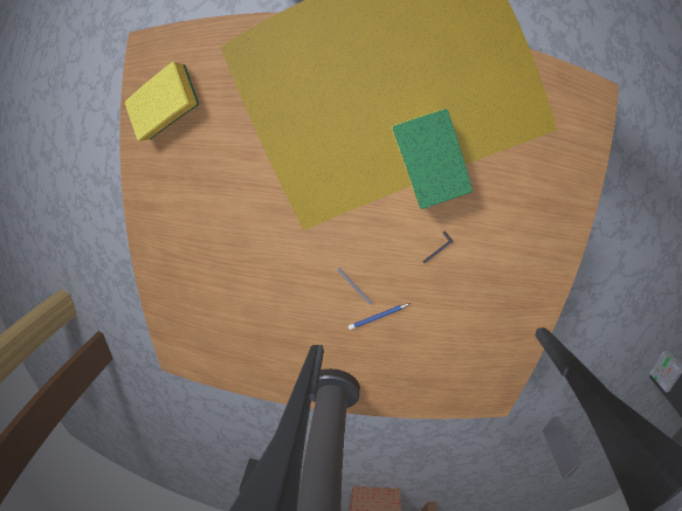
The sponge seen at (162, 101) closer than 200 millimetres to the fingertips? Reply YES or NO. NO
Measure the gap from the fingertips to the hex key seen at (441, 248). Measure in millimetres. About 276 millimetres.
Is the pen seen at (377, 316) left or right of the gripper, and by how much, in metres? Estimate: 0.017 metres to the left.
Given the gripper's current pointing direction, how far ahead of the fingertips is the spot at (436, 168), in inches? About 9.0 inches, forward only.
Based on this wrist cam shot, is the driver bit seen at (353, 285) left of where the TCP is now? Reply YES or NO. YES
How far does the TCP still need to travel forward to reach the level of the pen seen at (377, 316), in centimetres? Approx. 26.2 centimetres.
